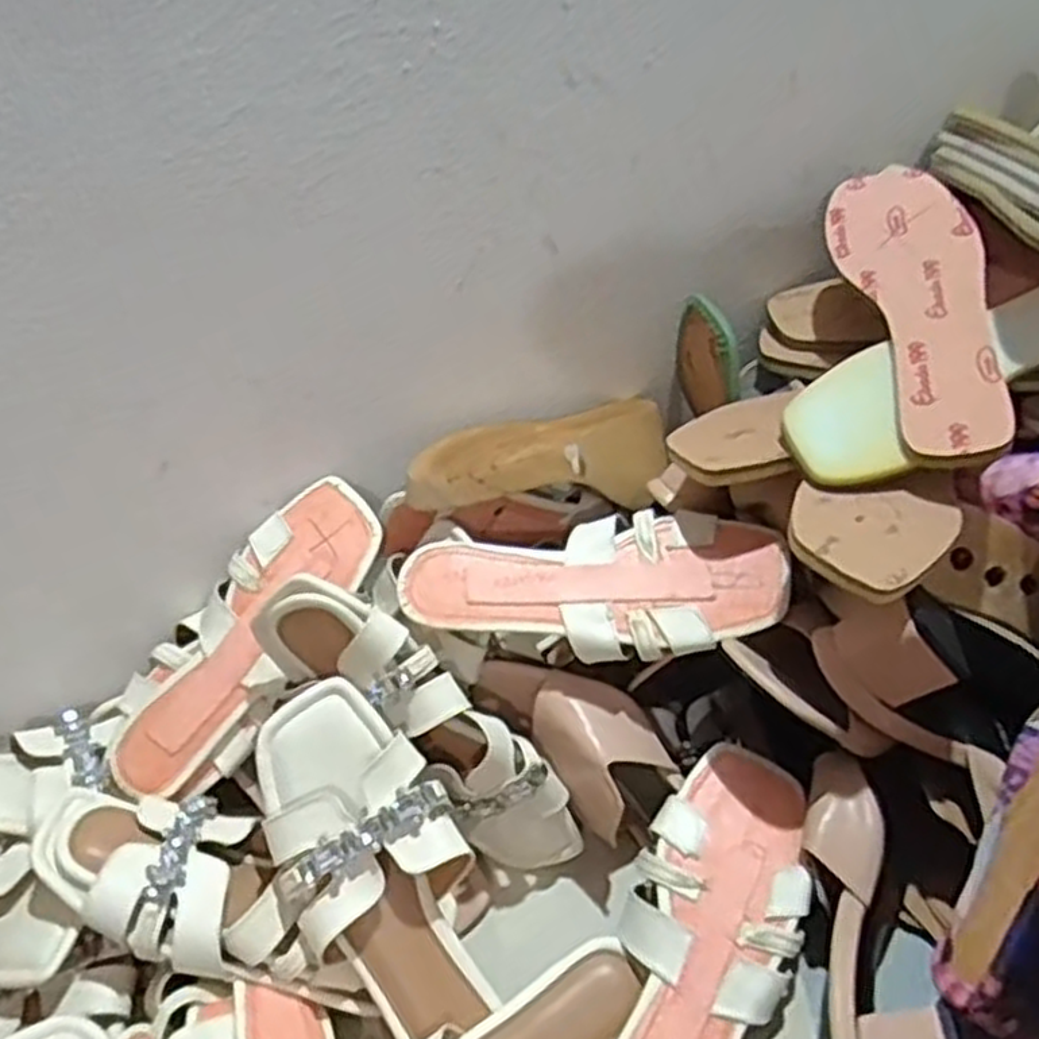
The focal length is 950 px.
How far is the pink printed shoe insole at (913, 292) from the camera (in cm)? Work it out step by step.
Edge pixels: (875, 172), (988, 456)
Real size ≈ 18.9 cm
Apparent size = √((988 - 875)² + (456 - 172)²) = 306 px
Depth = focal length × real size / apparent size = 950 × 18.9 / 306 = 58.7 cm
